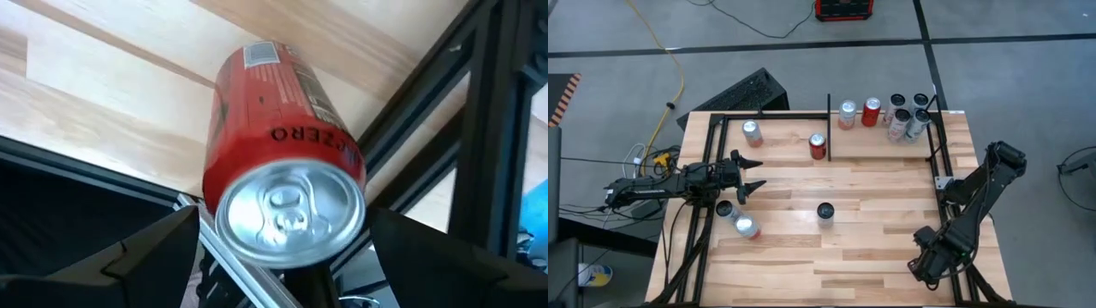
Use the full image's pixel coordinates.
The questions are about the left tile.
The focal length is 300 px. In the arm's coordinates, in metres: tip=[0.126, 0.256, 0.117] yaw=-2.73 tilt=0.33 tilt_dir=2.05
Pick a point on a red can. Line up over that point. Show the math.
Red can: pixel (278, 138)
Going straight down, the gripper lands at: (288, 218)
Error right in the picture ≈ -0.004 m
Error up in the picture ≈ 0.028 m
Picture right, in the arm's axes = (cos(yaw), sin(yaw)) = (cos(-2.73), sin(-2.73)) = (-0.916, -0.400)
Picture up, in the arm's axes = (-sin(yaw), cos(yaw)) = (0.400, -0.916)
Move = error right × picture right + error up × picture up = -0.004 × (-0.916, -0.400) + 0.028 × (0.400, -0.916) = (0.015, -0.024) m
Target = tip + move = (0.126, 0.256) + (0.015, -0.024) = (0.141, 0.232) m
Length of the move = √(0.015² + (-0.024)²) = 0.028 m
Lined up before moving (within 0.02 m)? 0.028 ≥ 0.02, so no
